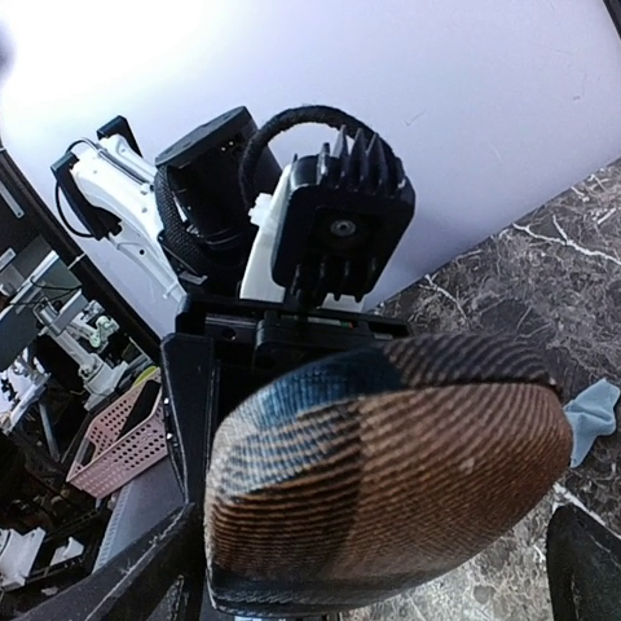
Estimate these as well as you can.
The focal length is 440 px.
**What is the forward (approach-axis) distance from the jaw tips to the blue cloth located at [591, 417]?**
192 mm

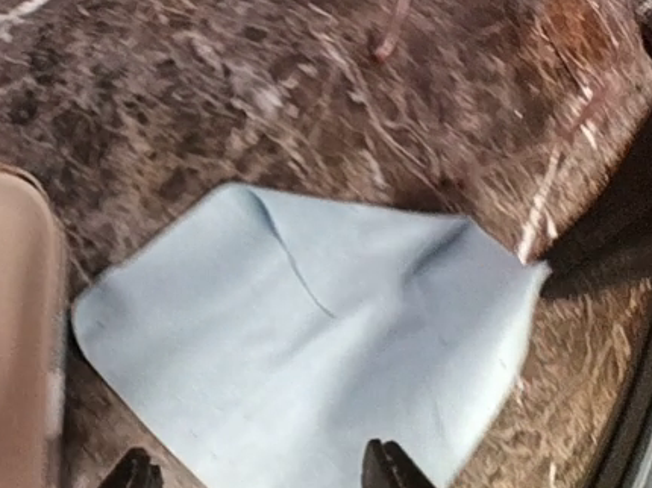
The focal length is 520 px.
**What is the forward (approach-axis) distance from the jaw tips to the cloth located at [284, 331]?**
76 mm

